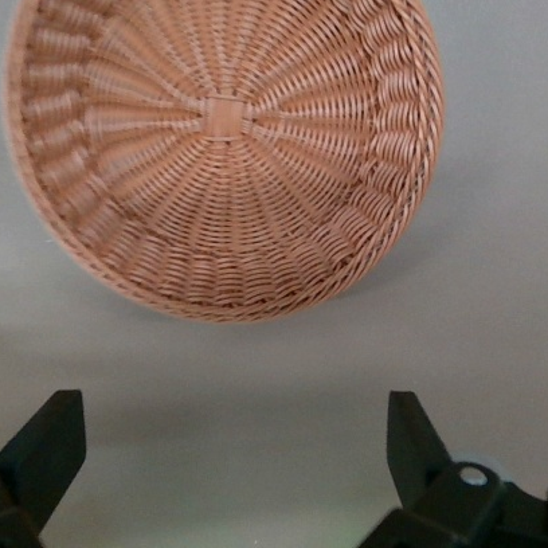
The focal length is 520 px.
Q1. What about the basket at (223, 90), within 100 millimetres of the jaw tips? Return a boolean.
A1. false

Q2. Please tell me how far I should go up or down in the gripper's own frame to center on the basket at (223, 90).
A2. up 118 millimetres

